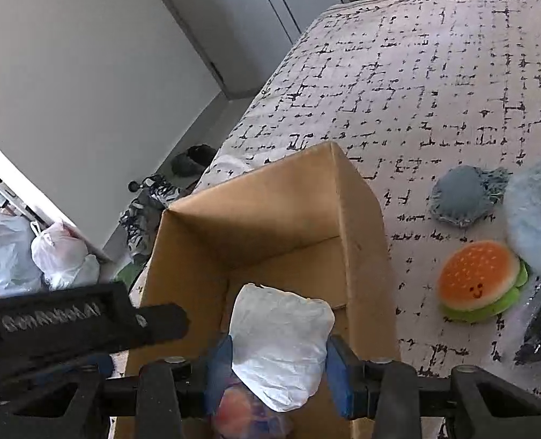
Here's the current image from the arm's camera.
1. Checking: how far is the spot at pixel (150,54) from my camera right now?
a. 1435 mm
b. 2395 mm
a
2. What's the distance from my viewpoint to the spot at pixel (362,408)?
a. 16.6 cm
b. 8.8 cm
b
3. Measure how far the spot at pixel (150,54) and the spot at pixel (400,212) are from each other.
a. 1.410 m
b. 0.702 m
a
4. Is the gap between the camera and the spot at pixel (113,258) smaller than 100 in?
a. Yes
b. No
a
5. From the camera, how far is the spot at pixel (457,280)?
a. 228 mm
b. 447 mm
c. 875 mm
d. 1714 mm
a
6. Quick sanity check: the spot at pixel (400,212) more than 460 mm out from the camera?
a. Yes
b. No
b
